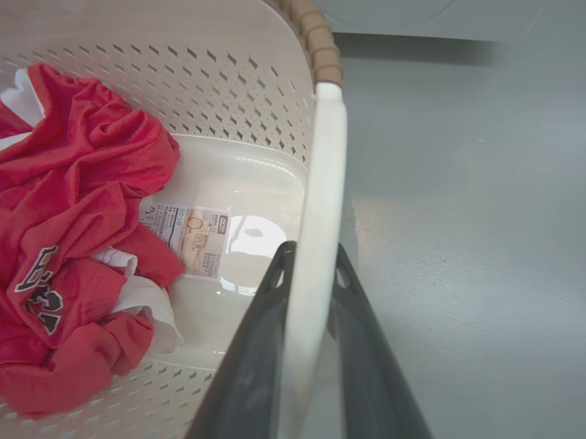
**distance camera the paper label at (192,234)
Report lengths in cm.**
25.9

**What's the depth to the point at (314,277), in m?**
0.077

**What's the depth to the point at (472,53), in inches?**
9.7

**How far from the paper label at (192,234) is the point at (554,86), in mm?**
315

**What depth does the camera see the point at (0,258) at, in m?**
0.167

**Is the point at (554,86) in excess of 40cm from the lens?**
No

